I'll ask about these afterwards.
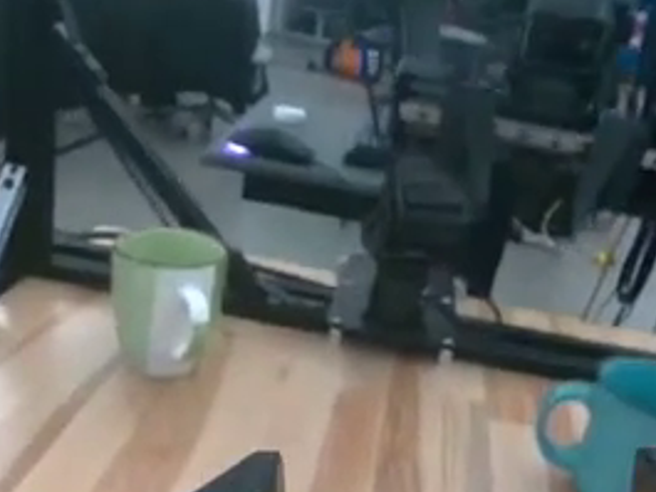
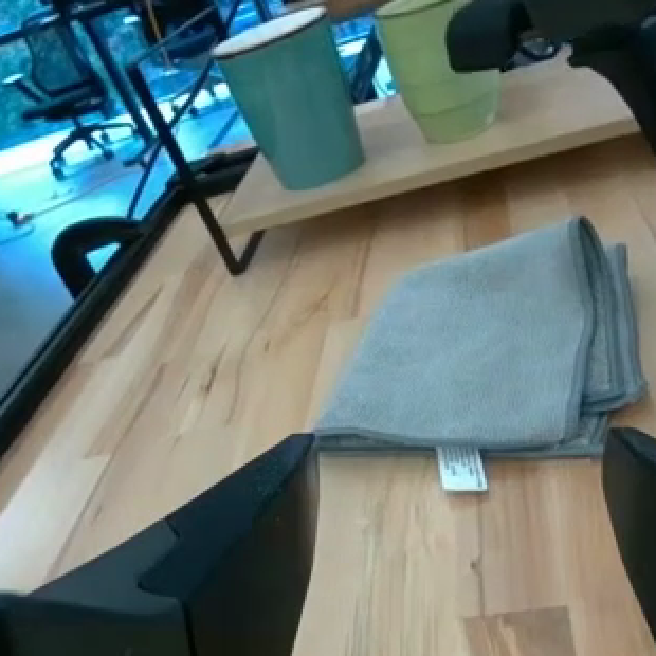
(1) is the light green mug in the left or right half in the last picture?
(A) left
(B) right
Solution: (B) right
